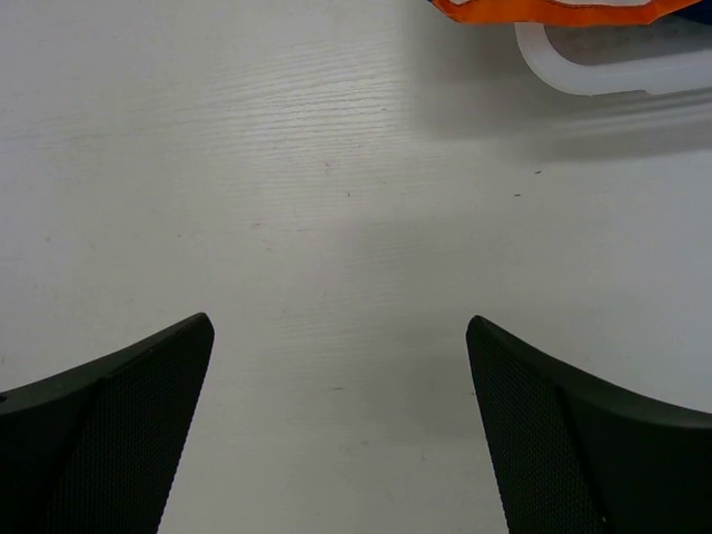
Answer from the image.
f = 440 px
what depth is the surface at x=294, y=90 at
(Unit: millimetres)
Roughly 325 mm from the viewpoint.

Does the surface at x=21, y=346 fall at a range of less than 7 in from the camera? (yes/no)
no

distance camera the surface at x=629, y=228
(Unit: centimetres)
Looks like 32.4 cm.

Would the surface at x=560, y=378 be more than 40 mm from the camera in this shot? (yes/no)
yes

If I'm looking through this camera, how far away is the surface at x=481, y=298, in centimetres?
About 34.1 cm.

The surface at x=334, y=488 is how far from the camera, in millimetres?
377 mm or so.

